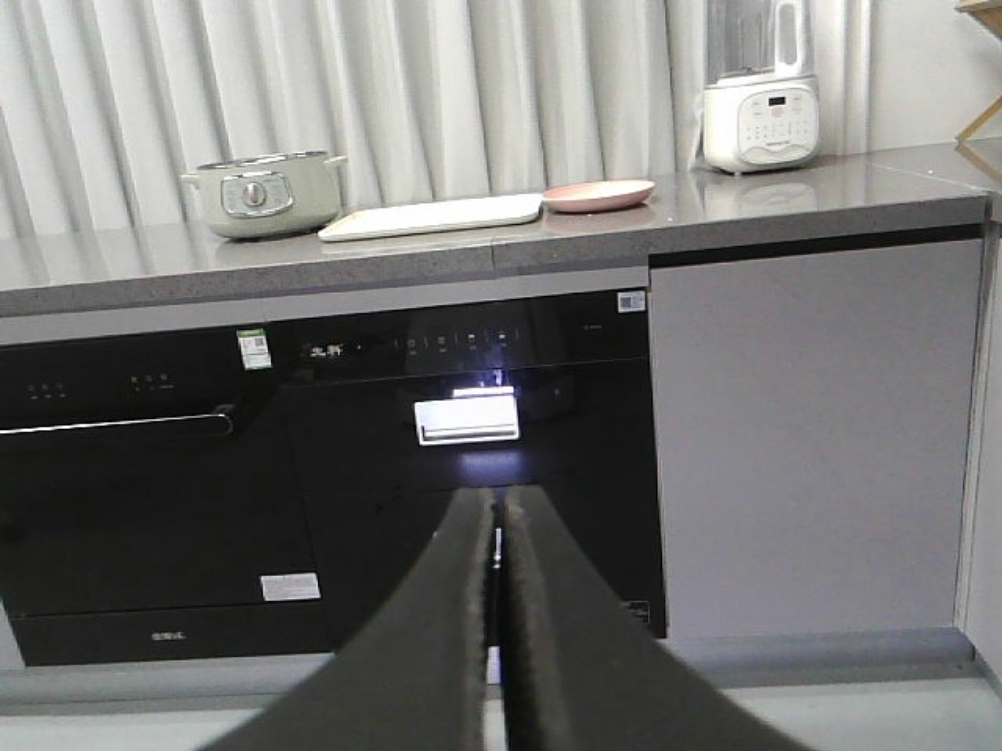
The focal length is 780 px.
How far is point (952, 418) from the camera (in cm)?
118.0
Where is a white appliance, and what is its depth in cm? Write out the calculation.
Position in the image: (760, 100)
Edges: (706, 86), (816, 86)
Span in pixels = 816 − 706 = 110 px
Actual span ≈ 19.8 cm
Depth = focal length × actual span / span in pixels = 780 × 19.8 / 110 = 140.4 cm
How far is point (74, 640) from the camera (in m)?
1.433
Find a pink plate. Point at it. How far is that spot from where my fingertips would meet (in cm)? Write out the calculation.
Where the fingertips would meet: at (501, 544), depth ≈ 12.0 cm
Pink plate: at (642, 188), depth ≈ 130.2 cm
Ahead = object depth − fingertip depth = 130.2 − 12.0 = 118.2 cm
Right of the fingertips ≈ 23.7 cm
Down from the fingertips ≈ -30.3 cm
Distance = √(ahead² + right² + down²) = √(118.2² + 23.7² + (-30.3)²) = 124.3 cm
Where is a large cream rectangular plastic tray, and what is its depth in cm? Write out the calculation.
Position in the image: (498, 210)
Edges: (322, 228), (539, 206)
Span in pixels = √((539 − 322)² + (228 − 206)²) = 218 px
Actual span ≈ 38.1 cm
Depth = focal length × actual span / span in pixels = 780 × 38.1 / 218 = 136.3 cm
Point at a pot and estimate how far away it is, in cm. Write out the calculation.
Position in the image: (273, 194)
Edges: (202, 203), (337, 187)
Span in pixels = √((337 − 202)² + (203 − 187)²) = 136 px
Actual span ≈ 24.0 cm
Depth = focal length × actual span / span in pixels = 780 × 24.0 / 136 = 137.6 cm
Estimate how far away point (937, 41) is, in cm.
157.3
